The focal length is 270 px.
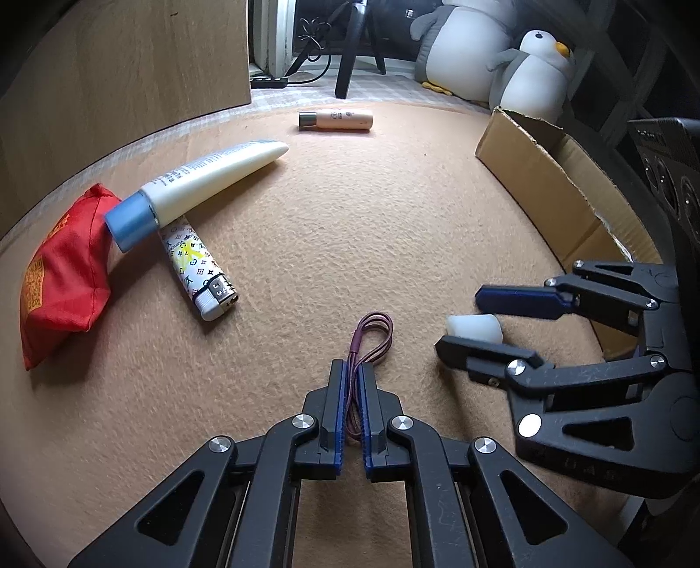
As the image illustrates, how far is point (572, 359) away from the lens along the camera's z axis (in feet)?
0.49

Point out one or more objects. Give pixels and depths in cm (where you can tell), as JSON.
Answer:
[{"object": "blue cap", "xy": [132, 221], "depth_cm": 11.0}, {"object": "purple elastic band", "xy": [373, 329]}, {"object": "patterned lighter", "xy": [197, 267], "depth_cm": 13.2}, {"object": "peach bottle", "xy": [337, 120], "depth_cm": 21.8}, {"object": "red pouch", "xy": [61, 280]}]

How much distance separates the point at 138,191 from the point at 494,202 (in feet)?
0.90

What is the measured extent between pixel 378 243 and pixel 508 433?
0.14 metres

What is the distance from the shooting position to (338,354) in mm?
133

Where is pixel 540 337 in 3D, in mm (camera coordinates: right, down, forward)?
(130, 27, 153)

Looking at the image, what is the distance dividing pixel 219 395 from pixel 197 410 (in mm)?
15

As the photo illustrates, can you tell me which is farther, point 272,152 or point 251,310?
point 272,152

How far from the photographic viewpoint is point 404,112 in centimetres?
27.0

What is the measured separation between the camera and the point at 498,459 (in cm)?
5.8

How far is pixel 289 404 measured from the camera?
0.388ft

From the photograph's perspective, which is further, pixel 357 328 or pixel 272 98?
pixel 272 98

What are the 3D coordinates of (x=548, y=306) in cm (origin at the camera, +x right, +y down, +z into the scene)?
(10.7, 0.5, 11.8)

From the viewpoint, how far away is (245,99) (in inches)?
9.68

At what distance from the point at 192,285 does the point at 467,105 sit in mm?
485

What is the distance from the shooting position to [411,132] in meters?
0.25

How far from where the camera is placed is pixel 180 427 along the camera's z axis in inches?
4.06

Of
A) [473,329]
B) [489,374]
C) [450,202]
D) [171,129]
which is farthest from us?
[171,129]
